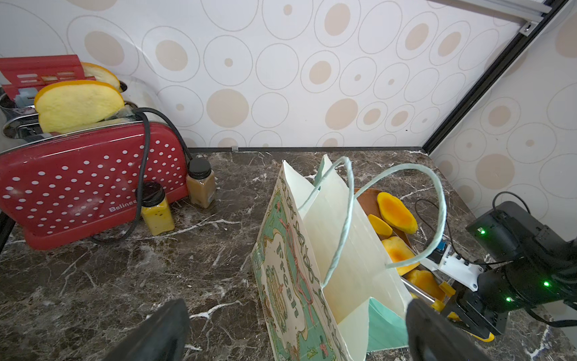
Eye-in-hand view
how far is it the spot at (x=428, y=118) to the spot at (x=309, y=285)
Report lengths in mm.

802 millimetres

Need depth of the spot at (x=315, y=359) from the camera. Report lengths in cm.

22.6 centimetres

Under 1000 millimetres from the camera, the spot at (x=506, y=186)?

yes

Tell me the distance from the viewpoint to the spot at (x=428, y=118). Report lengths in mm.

785 millimetres

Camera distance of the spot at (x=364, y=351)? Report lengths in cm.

16.5 centimetres

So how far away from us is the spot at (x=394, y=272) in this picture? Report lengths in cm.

21.6 centimetres

